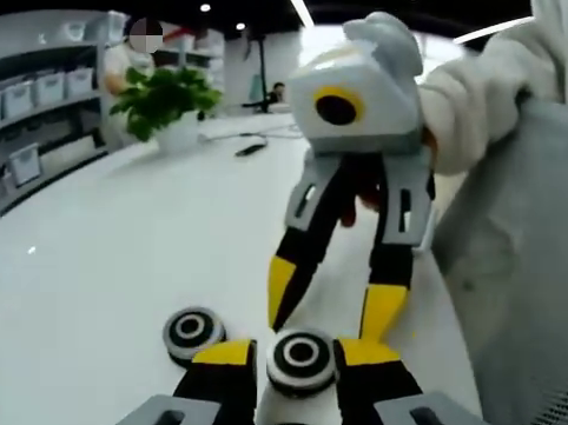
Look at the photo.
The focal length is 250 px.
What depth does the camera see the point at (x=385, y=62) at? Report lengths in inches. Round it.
Somewhere near 4 in.
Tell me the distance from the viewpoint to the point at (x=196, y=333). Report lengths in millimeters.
Its depth is about 132 mm.
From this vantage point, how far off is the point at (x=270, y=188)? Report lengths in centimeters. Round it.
It's 39 cm away.
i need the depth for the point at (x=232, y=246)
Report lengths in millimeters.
Roughly 254 mm.
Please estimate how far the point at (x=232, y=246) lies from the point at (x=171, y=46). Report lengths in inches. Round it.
I'd say 144 in.
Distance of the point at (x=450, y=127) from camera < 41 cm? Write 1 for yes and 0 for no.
1
